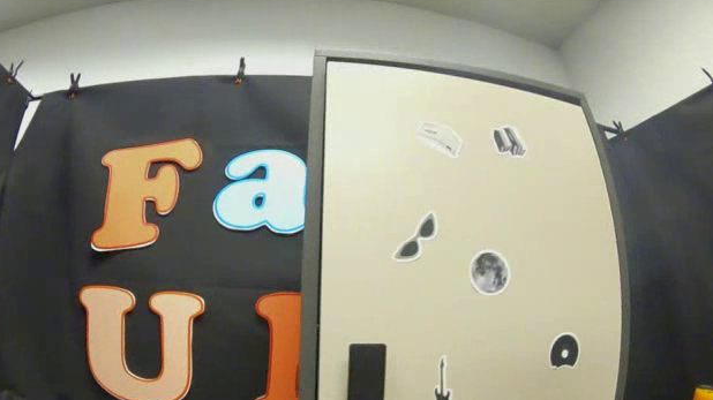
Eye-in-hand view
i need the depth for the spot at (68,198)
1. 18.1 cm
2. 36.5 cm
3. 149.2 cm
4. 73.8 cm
4
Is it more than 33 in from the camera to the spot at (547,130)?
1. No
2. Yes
1
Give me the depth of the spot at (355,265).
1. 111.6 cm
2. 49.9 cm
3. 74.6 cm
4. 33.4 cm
4
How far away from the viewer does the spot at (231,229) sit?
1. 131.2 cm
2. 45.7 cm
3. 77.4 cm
3
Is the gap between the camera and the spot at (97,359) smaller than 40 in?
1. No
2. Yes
2
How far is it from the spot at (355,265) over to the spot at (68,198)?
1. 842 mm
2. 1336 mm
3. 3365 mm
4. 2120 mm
1
